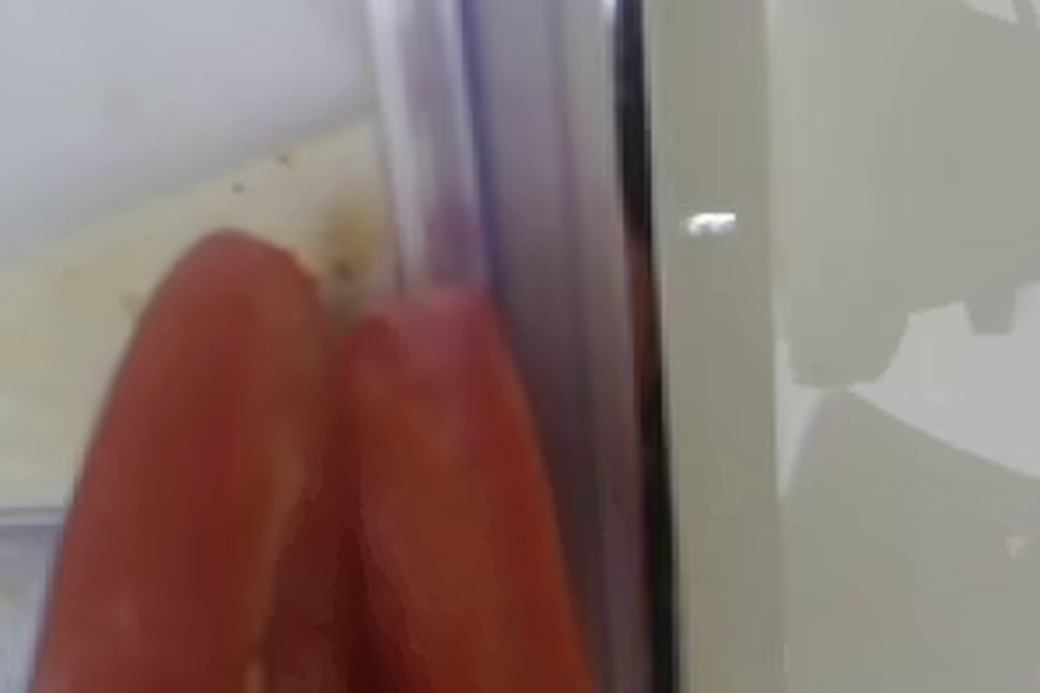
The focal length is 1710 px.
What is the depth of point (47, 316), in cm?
15.8
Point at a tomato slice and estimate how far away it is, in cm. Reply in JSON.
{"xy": [197, 652], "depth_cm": 11.3}
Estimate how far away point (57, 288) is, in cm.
15.7
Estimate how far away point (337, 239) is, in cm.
15.1
